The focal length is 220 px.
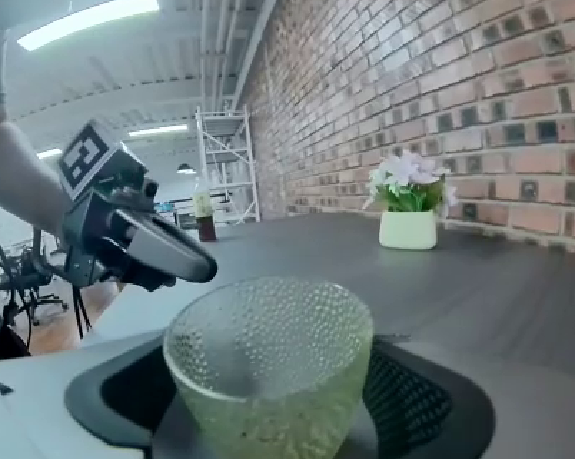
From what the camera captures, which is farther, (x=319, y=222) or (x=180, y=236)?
(x=319, y=222)

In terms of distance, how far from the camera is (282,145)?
1.660 metres

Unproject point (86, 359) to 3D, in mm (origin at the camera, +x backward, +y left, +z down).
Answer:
(-151, 210, 140)

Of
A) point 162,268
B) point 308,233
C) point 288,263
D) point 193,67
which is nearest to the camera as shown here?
point 162,268

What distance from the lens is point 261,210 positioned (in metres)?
2.684

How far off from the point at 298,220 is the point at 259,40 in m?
1.942

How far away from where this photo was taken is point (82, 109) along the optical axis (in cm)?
242.3

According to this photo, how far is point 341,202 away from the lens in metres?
1.061

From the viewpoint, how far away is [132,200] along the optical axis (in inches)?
7.18

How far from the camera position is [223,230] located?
34.61 inches

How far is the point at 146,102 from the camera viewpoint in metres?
2.855

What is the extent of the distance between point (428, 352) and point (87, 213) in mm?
319

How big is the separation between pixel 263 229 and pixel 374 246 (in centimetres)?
45.7

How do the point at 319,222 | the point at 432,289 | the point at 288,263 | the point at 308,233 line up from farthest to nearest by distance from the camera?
the point at 319,222 > the point at 308,233 > the point at 288,263 > the point at 432,289

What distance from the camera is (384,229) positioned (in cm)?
47.1

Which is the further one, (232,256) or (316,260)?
(232,256)

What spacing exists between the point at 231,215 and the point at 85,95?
3.329 m

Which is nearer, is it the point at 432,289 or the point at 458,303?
the point at 458,303

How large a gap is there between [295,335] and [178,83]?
4.237 metres

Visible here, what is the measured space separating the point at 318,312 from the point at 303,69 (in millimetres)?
1420

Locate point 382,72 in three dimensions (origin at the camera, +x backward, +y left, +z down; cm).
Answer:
(-64.2, -34.7, -55.4)

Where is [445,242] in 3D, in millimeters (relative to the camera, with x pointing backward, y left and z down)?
(-444, -365, 29)

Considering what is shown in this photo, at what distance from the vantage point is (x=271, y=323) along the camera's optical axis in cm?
9.7
